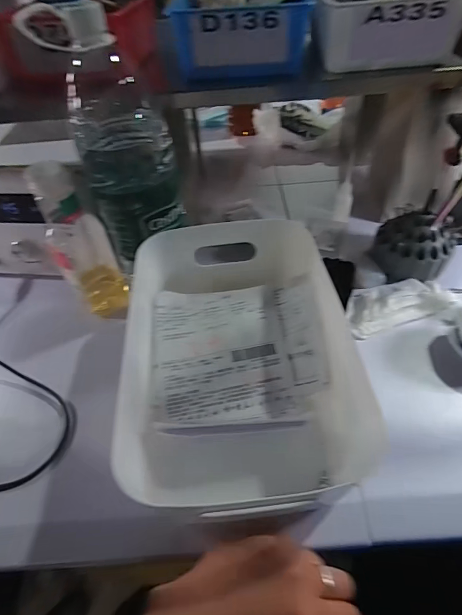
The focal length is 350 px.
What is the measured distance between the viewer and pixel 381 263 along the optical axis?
1.634 ft

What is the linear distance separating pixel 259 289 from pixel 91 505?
0.999ft

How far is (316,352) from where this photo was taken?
386 mm

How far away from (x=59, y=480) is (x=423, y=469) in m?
0.37

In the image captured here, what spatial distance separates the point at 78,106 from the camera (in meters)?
0.34

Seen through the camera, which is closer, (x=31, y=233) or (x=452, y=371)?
(x=452, y=371)

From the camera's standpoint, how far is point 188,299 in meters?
0.44

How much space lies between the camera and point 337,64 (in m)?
0.39

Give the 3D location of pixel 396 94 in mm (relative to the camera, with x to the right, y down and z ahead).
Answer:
(244, -316, 525)

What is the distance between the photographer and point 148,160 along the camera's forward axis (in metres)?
0.38

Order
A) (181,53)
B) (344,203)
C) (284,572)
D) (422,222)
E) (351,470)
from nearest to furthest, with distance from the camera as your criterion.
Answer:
1. (284,572)
2. (351,470)
3. (181,53)
4. (422,222)
5. (344,203)

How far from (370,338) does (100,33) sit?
420mm

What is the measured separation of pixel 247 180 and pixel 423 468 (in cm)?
56.8

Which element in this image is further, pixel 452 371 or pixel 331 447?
pixel 452 371

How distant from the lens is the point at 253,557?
27.3 centimetres

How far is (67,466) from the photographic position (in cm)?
36.9

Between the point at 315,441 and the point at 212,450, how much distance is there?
102mm

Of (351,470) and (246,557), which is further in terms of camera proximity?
(351,470)

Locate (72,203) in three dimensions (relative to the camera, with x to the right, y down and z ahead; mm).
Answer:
(-178, -117, 398)

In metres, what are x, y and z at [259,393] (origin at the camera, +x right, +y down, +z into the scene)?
(0.031, 0.093, 0.381)

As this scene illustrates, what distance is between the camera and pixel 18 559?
31.5 centimetres

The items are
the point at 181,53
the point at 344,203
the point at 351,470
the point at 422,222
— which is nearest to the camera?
the point at 351,470

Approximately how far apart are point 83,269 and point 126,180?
0.631ft
